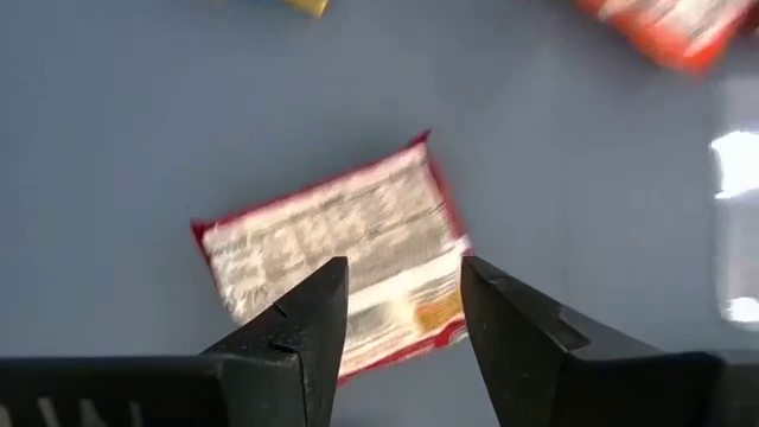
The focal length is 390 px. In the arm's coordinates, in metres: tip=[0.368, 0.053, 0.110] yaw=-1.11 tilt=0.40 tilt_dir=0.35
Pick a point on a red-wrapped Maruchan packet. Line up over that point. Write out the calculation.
Red-wrapped Maruchan packet: pixel (375, 215)
Going straight down, the gripper lands at: (390, 253)
Error right in the image ≈ -0.007 m
Error up in the image ≈ 0.019 m
Image right, in the arm's axes = (cos(yaw), sin(yaw)) = (cos(-1.11), sin(-1.11)) = (0.445, -0.896)
Image up, in the arm's axes = (-sin(yaw), cos(yaw)) = (0.896, 0.445)
Move = error right × image right + error up × image up = -0.007 × (0.445, -0.896) + 0.019 × (0.896, 0.445) = (0.014, 0.015) m
Goal = tip + move = (0.368, 0.053) + (0.014, 0.015) = (0.382, 0.068) m
Distance to move = √(0.014² + 0.015²) = 0.021 m
Lined up already (within 0.02 m)? 0.021 ≥ 0.02, so no
